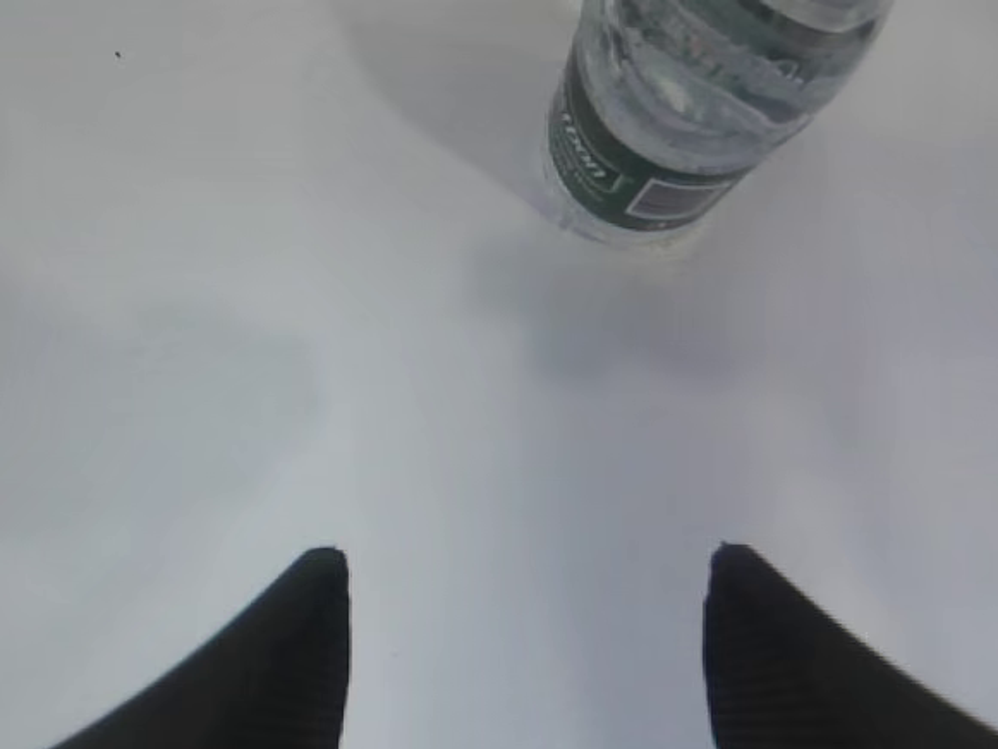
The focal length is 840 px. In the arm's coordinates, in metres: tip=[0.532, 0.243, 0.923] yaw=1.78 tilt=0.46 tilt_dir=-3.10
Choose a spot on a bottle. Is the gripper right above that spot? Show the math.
Bottle: at (681, 93)
Spot straight below the gripper: (481, 523)
Error right in the image ≈ 0.033 m
Error up in the image ≈ 0.093 m
Image right, in the arm's axes = (cos(yaw), sin(yaw)) = (cos(1.78), sin(1.78)) = (-0.208, 0.978)
Image up, in the arm's axes = (-sin(yaw), cos(yaw)) = (-0.978, -0.208)
Move = error right × image right + error up × image up = 0.033 × (-0.208, 0.978) + 0.093 × (-0.978, -0.208) = (-0.098, 0.013) m
Target = tip + move = (0.532, 0.243) + (-0.098, 0.013) = (0.434, 0.256) m
Length of the move = √((-0.098)² + 0.013²) = 0.099 m
Lined up (within 0.02 m)? 0.099 ≥ 0.02, so no
